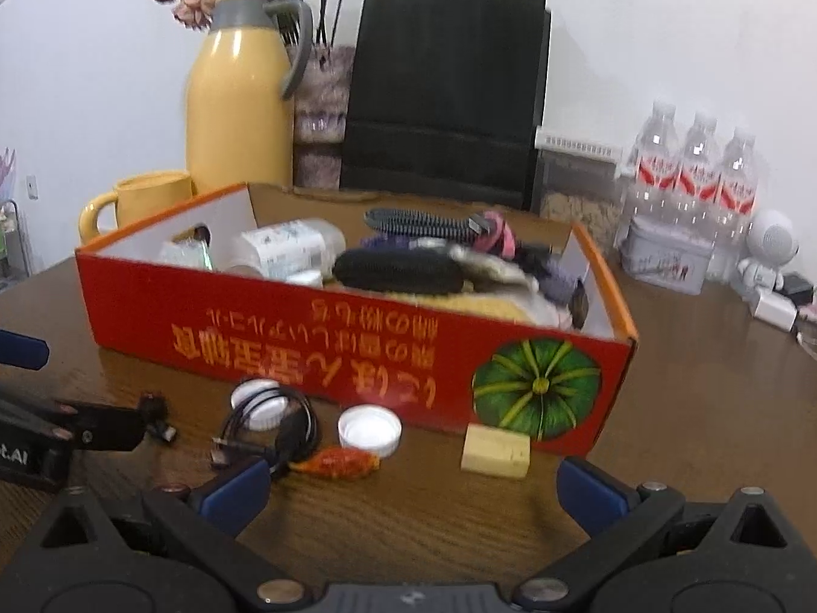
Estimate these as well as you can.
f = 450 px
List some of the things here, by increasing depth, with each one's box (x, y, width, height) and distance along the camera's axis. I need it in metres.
- orange wrapped candy: [289, 446, 91, 34]; 0.189 m
- coiled black cable: [212, 385, 109, 94]; 0.196 m
- red cardboard box: [75, 185, 562, 270]; 0.205 m
- white round cap: [338, 405, 64, 53]; 0.210 m
- white round cap: [230, 379, 58, 52]; 0.211 m
- coiled black cable: [364, 208, 130, 37]; 0.239 m
- white round cap: [285, 269, 38, 19]; 0.316 m
- white plastic bottle: [229, 218, 117, 63]; 0.328 m
- yellow mug: [78, 170, 115, 73]; 0.392 m
- clear plastic water bottle: [667, 113, 54, 116]; 0.476 m
- clear plastic water bottle: [705, 129, 53, 152]; 0.478 m
- clear plastic water bottle: [624, 101, 54, 123]; 0.487 m

